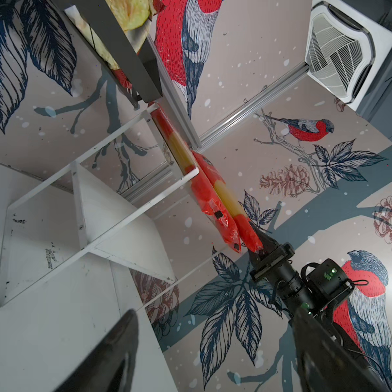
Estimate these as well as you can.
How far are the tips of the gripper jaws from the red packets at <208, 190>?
roughly 242 millimetres
